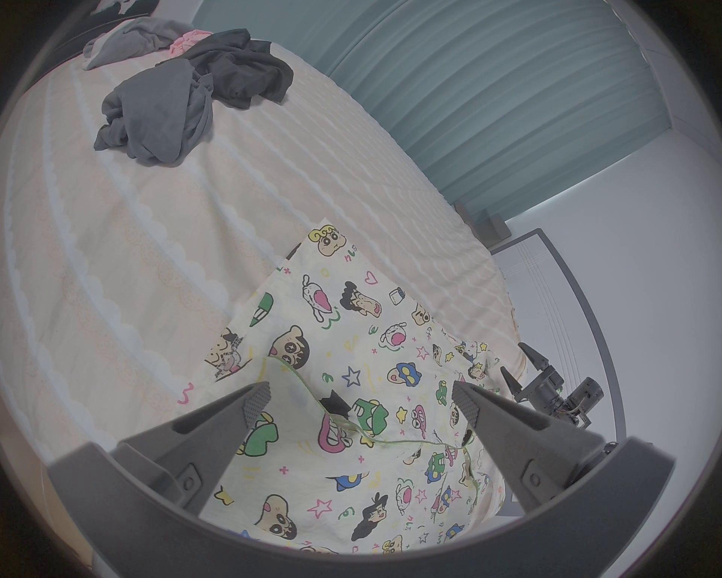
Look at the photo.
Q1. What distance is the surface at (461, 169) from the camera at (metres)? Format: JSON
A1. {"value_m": 1.181}

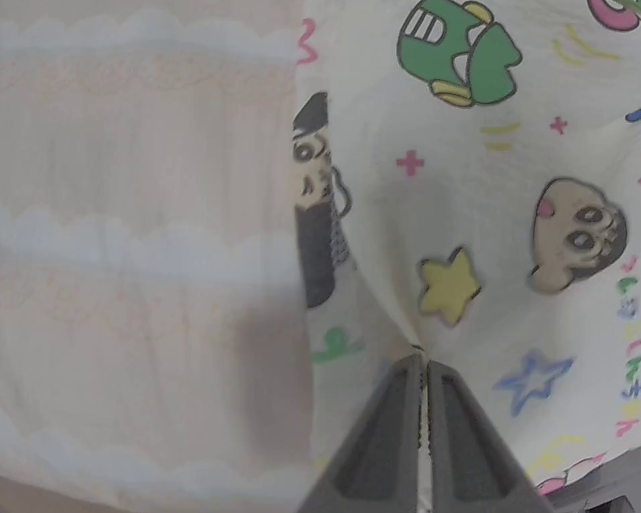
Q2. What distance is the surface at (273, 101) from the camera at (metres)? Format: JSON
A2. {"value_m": 0.108}

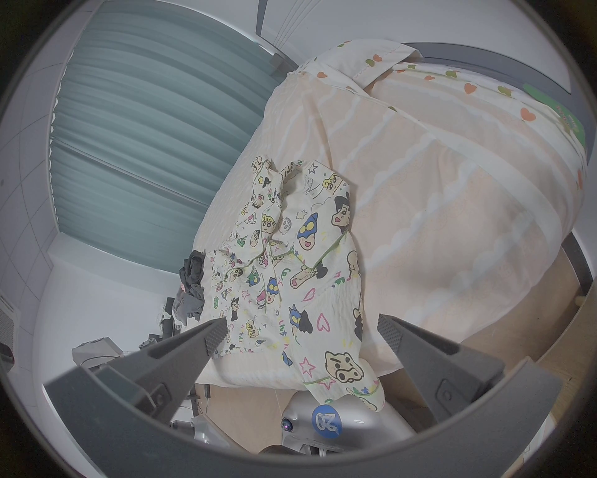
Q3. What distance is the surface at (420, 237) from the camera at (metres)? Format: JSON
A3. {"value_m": 0.143}

